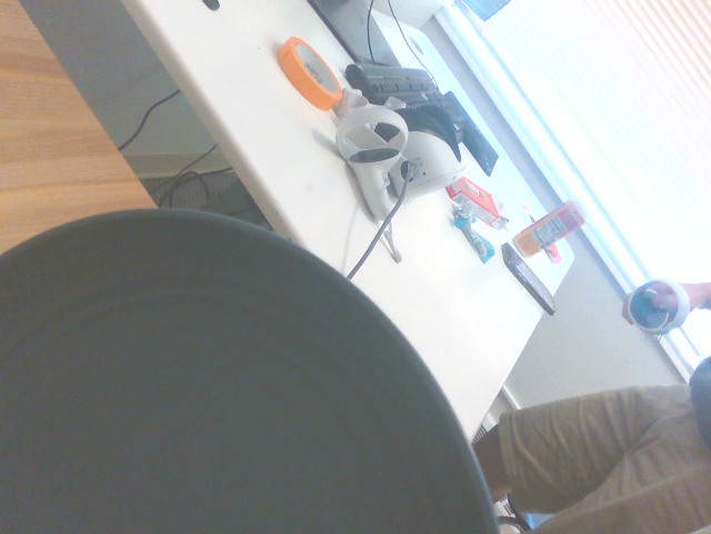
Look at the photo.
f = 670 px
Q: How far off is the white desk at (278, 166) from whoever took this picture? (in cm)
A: About 72.1 centimetres.
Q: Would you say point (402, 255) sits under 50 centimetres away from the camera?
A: Nope.
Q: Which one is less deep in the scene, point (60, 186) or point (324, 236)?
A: Point (60, 186).
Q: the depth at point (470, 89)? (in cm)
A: About 198.9 centimetres.
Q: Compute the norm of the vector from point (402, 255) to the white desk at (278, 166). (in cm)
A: About 21.4 centimetres.
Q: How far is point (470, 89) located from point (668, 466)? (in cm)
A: About 126.0 centimetres.
